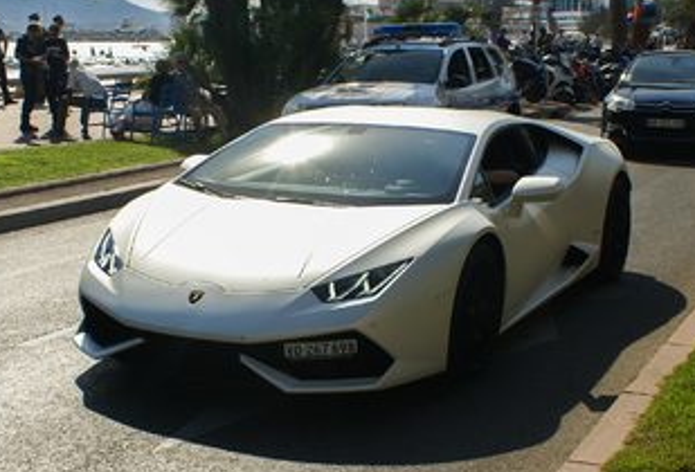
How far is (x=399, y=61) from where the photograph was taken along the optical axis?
52.2 feet

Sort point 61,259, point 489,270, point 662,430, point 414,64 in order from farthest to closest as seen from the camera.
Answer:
1. point 414,64
2. point 61,259
3. point 489,270
4. point 662,430

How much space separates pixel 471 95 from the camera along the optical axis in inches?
613

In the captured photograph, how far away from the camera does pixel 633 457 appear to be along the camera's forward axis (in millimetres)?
4575

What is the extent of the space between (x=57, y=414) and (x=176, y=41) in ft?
49.6

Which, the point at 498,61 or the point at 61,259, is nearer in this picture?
the point at 61,259

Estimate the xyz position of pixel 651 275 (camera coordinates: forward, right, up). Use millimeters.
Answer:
(8811, 2307, -302)

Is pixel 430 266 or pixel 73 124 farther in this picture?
pixel 73 124

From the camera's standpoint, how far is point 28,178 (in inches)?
532

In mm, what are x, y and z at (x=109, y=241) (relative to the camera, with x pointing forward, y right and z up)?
(6038, -1274, -30)

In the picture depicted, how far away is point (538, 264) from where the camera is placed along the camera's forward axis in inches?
270

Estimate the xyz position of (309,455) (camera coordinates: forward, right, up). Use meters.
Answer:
(4.99, -0.17, -0.96)

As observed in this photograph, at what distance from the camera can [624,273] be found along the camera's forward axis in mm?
8904

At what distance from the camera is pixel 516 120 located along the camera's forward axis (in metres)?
7.44

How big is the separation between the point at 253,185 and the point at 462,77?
9717 millimetres

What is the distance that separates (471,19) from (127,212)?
2972 cm

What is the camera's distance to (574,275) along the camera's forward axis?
24.6ft

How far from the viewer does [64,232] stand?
11.1m

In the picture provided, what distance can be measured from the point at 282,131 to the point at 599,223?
2336mm

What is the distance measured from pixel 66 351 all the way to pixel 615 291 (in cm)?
391

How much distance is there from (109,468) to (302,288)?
118 cm

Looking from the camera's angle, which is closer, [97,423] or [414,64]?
[97,423]

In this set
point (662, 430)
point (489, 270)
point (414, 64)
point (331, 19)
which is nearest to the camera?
point (662, 430)
